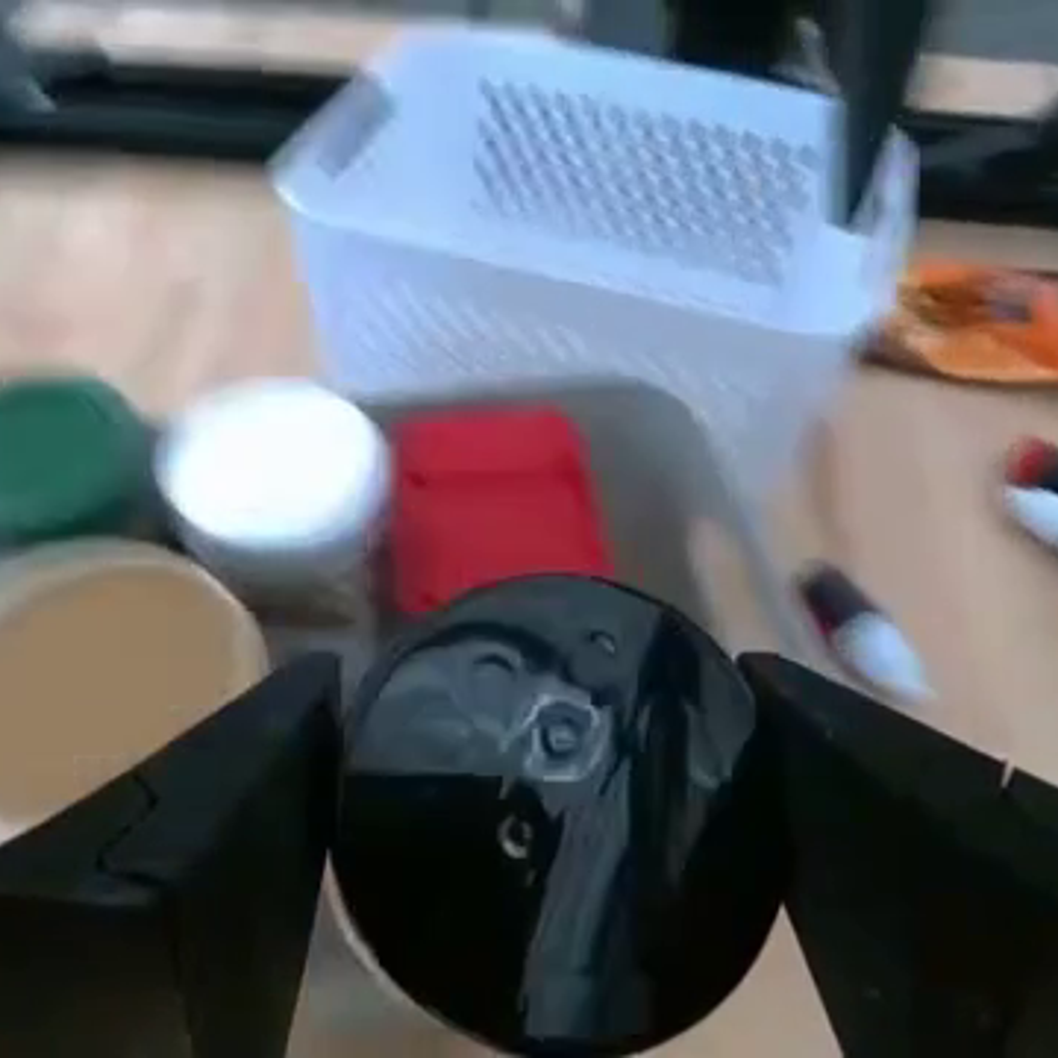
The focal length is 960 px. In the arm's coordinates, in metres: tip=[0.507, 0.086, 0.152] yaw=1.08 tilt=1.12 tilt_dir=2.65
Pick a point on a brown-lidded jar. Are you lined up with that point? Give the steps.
Brown-lidded jar: pixel (83, 692)
Going straight down, the gripper lands at: (545, 703)
Error right in the picture ≈ -0.071 m
Error up in the picture ≈ 0.028 m
Picture right, in the arm's axes = (cos(yaw), sin(yaw)) = (cos(1.08), sin(1.08)) = (0.471, 0.882)
Picture up, in the arm's axes = (-sin(yaw), cos(yaw)) = (-0.882, 0.471)
Move = error right × picture right + error up × picture up = -0.071 × (0.471, 0.882) + 0.028 × (-0.882, 0.471) = (-0.058, -0.049) m
Target = tip + move = (0.507, 0.086) + (-0.058, -0.049) = (0.449, 0.037) m
Length of the move = √((-0.058)² + (-0.049)²) = 0.076 m
Lined up (within 0.02 m)? 0.076 ≥ 0.02, so no
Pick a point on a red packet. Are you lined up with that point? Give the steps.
Red packet: pixel (495, 506)
Going straight down, the gripper lands at: (545, 703)
Error right in the picture ≈ -0.002 m
Error up in the picture ≈ 0.094 m
Picture right, in the arm's axes = (cos(yaw), sin(yaw)) = (cos(1.08), sin(1.08)) = (0.471, 0.882)
Picture up, in the arm's axes = (-sin(yaw), cos(yaw)) = (-0.882, 0.471)
Move = error right × picture right + error up × picture up = -0.002 × (0.471, 0.882) + 0.094 × (-0.882, 0.471) = (-0.084, 0.043) m
Target = tip + move = (0.507, 0.086) + (-0.084, 0.043) = (0.423, 0.129) m
Length of the move = √((-0.084)² + 0.043²) = 0.094 m
Lined up (within 0.02 m)? 0.094 ≥ 0.02, so no
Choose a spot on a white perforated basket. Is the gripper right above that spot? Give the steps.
White perforated basket: pixel (612, 192)
Going straight down, the gripper lands at: (545, 703)
Error right in the picture ≈ 0.056 m
Error up in the picture ≈ 0.329 m
Picture right, in the arm's axes = (cos(yaw), sin(yaw)) = (cos(1.08), sin(1.08)) = (0.471, 0.882)
Picture up, in the arm's axes = (-sin(yaw), cos(yaw)) = (-0.882, 0.471)
Move = error right × picture right + error up × picture up = 0.056 × (0.471, 0.882) + 0.329 × (-0.882, 0.471) = (-0.264, 0.204) m
Target = tip + move = (0.507, 0.086) + (-0.264, 0.204) = (0.243, 0.290) m
Length of the move = √((-0.264)² + 0.204²) = 0.334 m
Lined up (within 0.02 m)? 0.334 ≥ 0.02, so no
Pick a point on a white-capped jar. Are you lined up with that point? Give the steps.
White-capped jar: pixel (271, 468)
Going straight down, the gripper lands at: (545, 703)
Error right in the picture ≈ -0.047 m
Error up in the picture ≈ 0.079 m
Picture right, in the arm's axes = (cos(yaw), sin(yaw)) = (cos(1.08), sin(1.08)) = (0.471, 0.882)
Picture up, in the arm's axes = (-sin(yaw), cos(yaw)) = (-0.882, 0.471)
Move = error right × picture right + error up × picture up = -0.047 × (0.471, 0.882) + 0.079 × (-0.882, 0.471) = (-0.092, -0.004) m
Target = tip + move = (0.507, 0.086) + (-0.092, -0.004) = (0.415, 0.082) m
Length of the move = √((-0.092)² + (-0.004)²) = 0.092 m
Lined up (within 0.02 m)? 0.092 ≥ 0.02, so no
